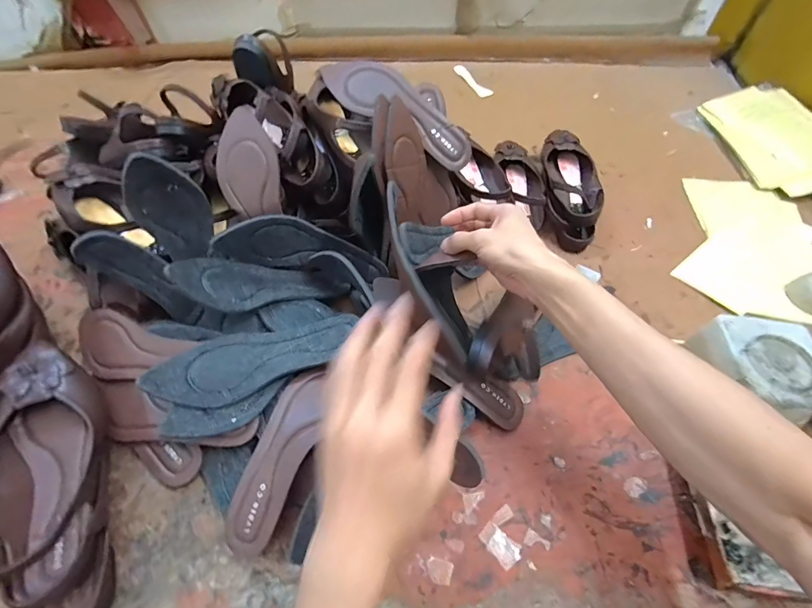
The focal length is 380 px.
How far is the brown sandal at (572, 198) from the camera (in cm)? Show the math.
Endpoints: (565, 130), (579, 252)
Real size ~ 22.7 cm
Apparent size = sqrt((579 - 565)**2 + (252 - 130)**2) = 123 px
Depth = focal length * real size / apparent size = 380 * 22.7 / 123 = 70.1 cm
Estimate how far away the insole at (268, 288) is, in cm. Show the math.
Endpoints: (167, 265), (348, 292)
Real size ~ 24.9 cm
Apparent size = sqrt((348 - 167)**2 + (292 - 265)**2) = 183 px
Depth = focal length * real size / apparent size = 380 * 24.9 / 183 = 51.7 cm
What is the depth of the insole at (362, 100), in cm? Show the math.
Endpoints: (320, 67), (469, 157)
Real size ~ 24.8 cm
Apparent size = sqrt((469 - 320)**2 + (157 - 67)**2) = 174 px
Depth = focal length * real size / apparent size = 380 * 24.8 / 174 = 54.2 cm
